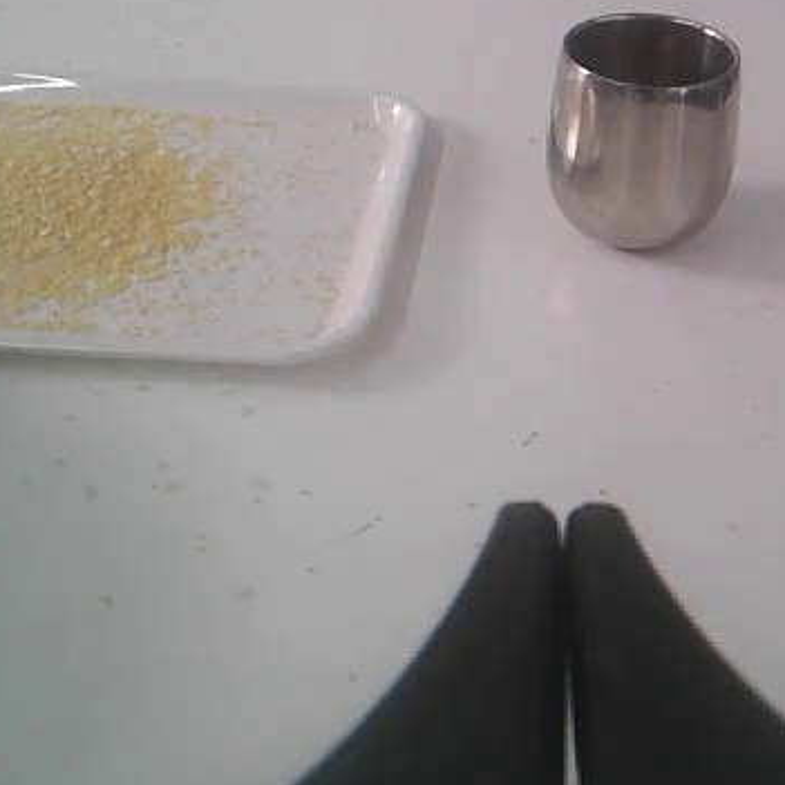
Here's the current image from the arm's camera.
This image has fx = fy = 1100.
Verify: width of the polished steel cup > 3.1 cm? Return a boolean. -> true
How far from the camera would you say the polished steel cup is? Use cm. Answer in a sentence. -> The image puts the polished steel cup at a depth of 45.3 cm.
